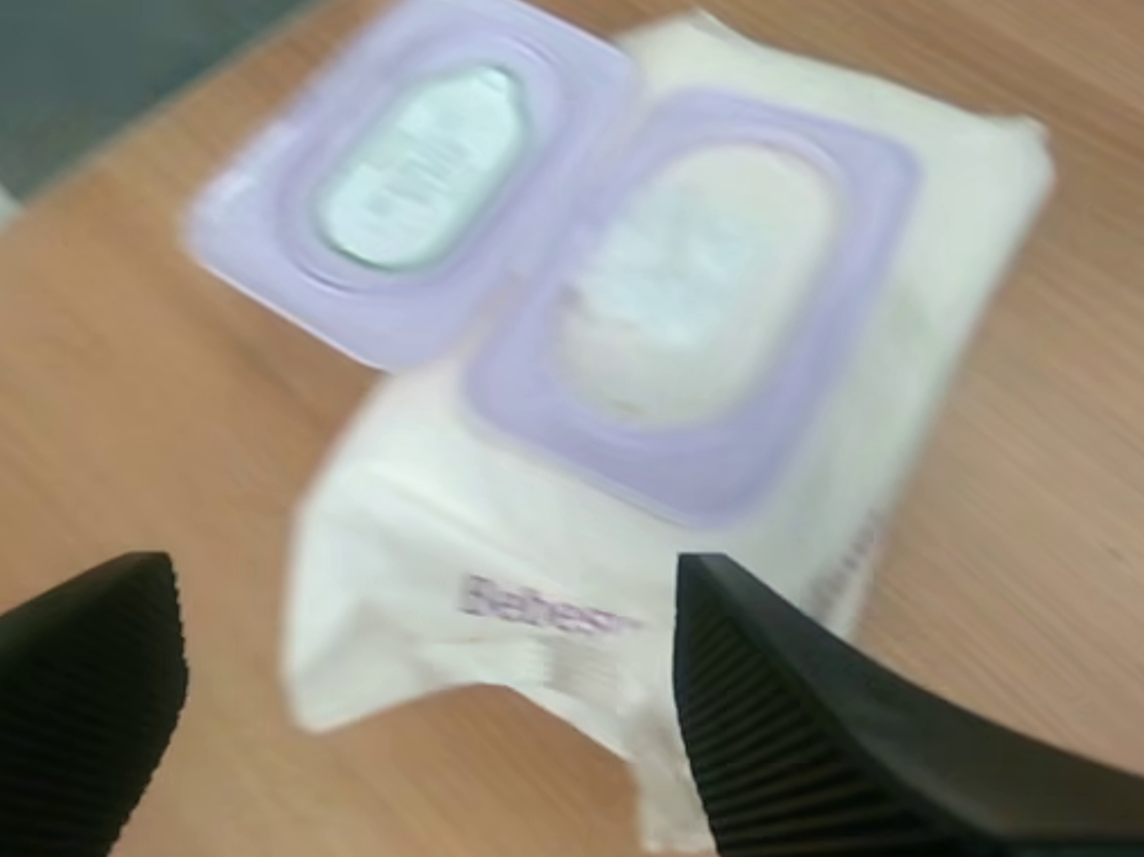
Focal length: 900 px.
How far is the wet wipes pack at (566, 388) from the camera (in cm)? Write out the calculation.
Physical size: about 15.7 cm
Endpoints: (205, 263), (896, 503)
Apparent size = sqrt((896 - 205)^2 + (503 - 263)^2) = 731 px
Distance from the camera = focal length * physical size / apparent size = 900 * 15.7 / 731 = 19.3 cm
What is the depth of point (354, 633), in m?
0.193
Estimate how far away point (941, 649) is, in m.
0.229
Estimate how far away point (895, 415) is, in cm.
18.4
